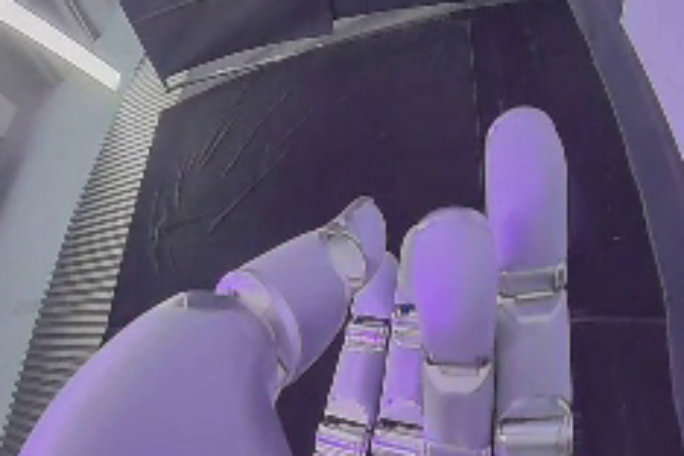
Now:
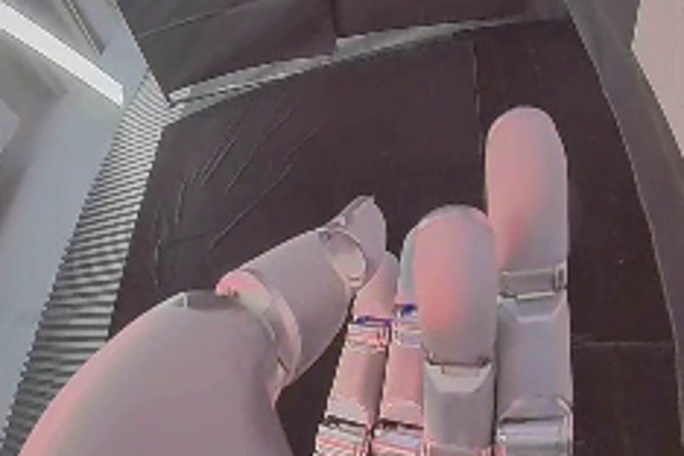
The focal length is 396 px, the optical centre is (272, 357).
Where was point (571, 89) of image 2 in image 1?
[566, 68]
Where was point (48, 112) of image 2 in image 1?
[44, 101]
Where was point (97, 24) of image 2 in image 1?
[92, 11]
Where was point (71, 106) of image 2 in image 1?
[67, 94]
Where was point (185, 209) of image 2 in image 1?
[184, 192]
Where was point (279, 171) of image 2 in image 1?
[277, 152]
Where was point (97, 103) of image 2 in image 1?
[94, 90]
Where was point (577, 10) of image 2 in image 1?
out of view
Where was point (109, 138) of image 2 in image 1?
[107, 124]
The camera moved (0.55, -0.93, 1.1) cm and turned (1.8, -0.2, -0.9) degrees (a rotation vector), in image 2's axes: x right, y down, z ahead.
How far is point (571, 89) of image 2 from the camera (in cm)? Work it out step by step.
In image 1: (566, 68)
Lens distortion: too large to triangulate
Depth ≈ 87.6 cm
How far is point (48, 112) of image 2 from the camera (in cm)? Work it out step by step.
In image 1: (44, 101)
Lens distortion: too large to triangulate
Depth ≈ 183.7 cm
